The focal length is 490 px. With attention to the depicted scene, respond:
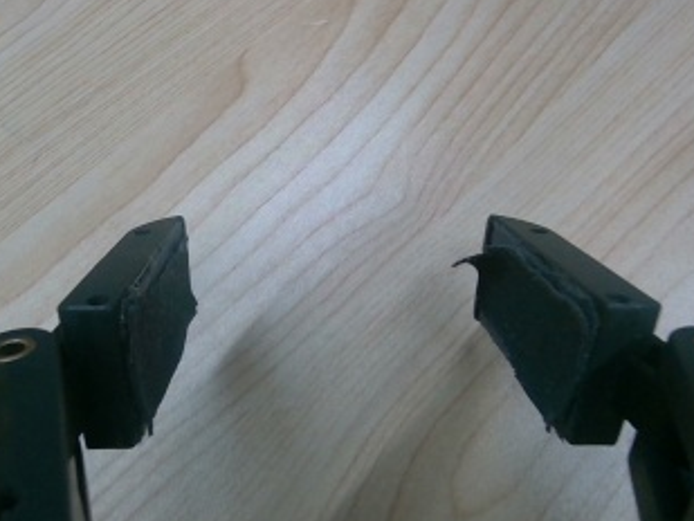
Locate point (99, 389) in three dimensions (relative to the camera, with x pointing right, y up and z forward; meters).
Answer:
(-0.035, -0.019, 0.067)

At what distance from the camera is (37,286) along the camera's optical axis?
0.126 m

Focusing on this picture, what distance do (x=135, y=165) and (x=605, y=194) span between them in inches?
5.14

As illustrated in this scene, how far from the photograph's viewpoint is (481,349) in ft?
0.377

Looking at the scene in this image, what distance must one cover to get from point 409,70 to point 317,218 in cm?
5.9

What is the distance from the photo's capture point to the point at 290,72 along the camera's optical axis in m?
0.154

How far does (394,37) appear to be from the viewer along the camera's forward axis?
159mm

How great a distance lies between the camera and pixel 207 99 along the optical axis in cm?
15.1

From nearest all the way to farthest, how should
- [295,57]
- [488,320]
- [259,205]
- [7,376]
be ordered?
[7,376] → [488,320] → [259,205] → [295,57]

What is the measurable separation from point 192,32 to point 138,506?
148 mm

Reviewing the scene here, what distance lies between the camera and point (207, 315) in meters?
0.120

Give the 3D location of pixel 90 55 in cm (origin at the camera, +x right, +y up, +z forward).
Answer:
(-9.0, 7.3, 16.3)

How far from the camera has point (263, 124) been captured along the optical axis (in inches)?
5.74

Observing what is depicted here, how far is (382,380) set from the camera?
11.3cm

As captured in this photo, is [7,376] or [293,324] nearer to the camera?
[7,376]

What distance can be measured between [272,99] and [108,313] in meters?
0.104

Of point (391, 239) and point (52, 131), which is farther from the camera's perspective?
point (52, 131)

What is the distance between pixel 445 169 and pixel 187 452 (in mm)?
97

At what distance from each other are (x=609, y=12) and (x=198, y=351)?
6.32 inches

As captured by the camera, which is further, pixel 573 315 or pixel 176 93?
pixel 176 93

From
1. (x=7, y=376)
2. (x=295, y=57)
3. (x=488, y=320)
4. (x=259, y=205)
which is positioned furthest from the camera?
(x=295, y=57)

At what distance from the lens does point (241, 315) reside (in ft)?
0.394

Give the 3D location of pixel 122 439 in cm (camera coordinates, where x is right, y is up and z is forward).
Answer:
(-3.3, -2.6, 6.9)
